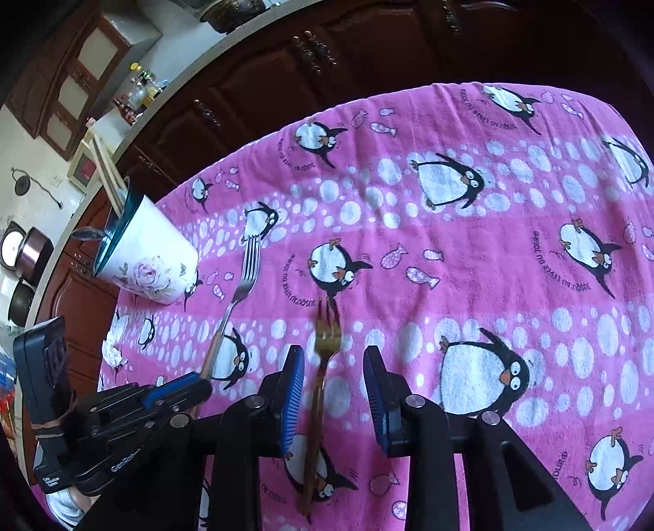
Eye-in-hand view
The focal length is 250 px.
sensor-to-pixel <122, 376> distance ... 0.275 m.
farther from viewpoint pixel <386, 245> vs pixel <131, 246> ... Pixel <131, 246>.
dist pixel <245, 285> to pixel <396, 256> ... 0.138 m.
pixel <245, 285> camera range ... 0.225 m.
